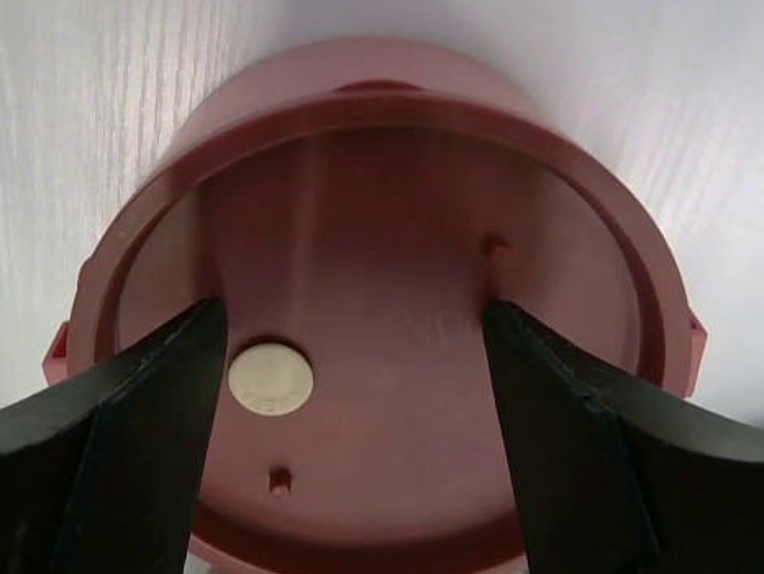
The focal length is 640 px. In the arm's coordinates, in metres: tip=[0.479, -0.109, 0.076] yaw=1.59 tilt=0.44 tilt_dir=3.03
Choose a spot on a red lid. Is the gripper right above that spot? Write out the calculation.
Red lid: at (354, 218)
Going straight down, the gripper lands at: (358, 316)
Offset right in the picture: about -0.002 m
Offset up in the picture: about 0.026 m
Picture right, in the arm's axes = (cos(yaw), sin(yaw)) = (cos(1.59), sin(1.59)) = (-0.019, 1.000)
Picture up, in the arm's axes = (-sin(yaw), cos(yaw)) = (-1.000, -0.019)
Move = offset right * picture right + offset up * picture up = -0.002 * (-0.019, 1.000) + 0.026 * (-1.000, -0.019) = (-0.026, -0.002) m
Goal = tip + move = (0.479, -0.109) + (-0.026, -0.002) = (0.453, -0.111) m
Distance to move = sqrt((-0.026)^2 + (-0.002)^2) = 0.026 m
Lined up (within 0.02 m)? 0.026 >= 0.02, so no
